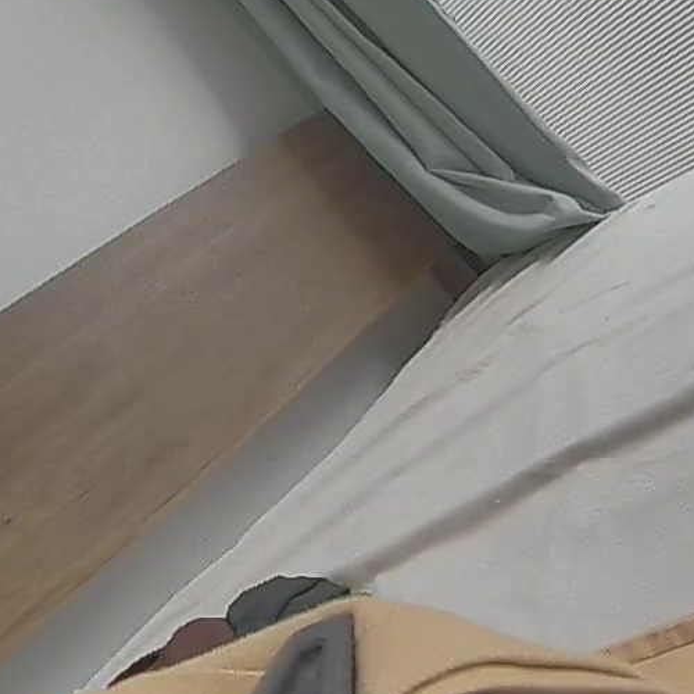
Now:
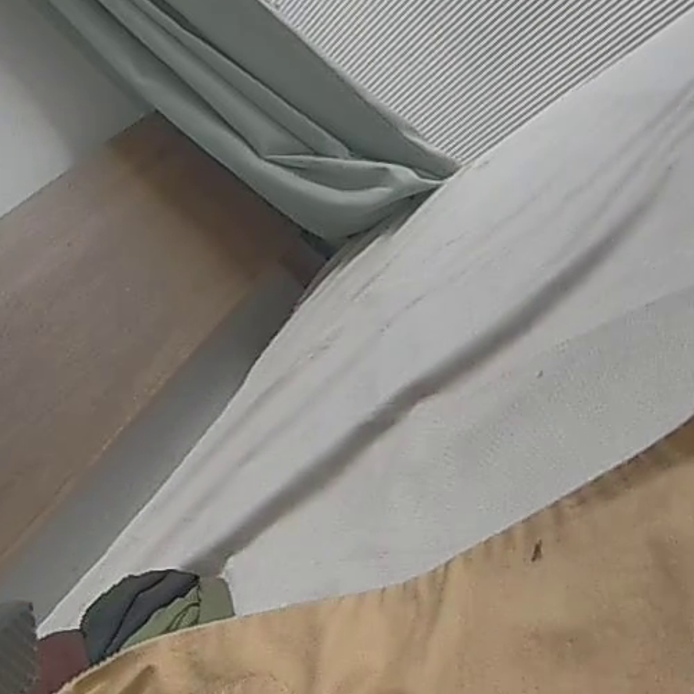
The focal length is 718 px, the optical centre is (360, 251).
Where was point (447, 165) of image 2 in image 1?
[611, 200]
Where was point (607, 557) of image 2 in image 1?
out of view
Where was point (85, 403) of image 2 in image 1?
[235, 389]
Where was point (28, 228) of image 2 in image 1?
[197, 214]
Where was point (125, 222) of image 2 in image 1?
[289, 218]
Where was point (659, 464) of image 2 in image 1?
out of view
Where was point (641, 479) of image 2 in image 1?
out of view
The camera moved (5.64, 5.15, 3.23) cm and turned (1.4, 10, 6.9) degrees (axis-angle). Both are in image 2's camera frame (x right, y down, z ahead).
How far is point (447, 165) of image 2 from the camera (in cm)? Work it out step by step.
Same point in image 1: (611, 200)
Lens distortion: too large to triangulate
Depth: about 124.3 cm
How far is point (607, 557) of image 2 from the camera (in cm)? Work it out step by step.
Same point in image 1: out of view, so can't triangulate
Depth: about 24.7 cm
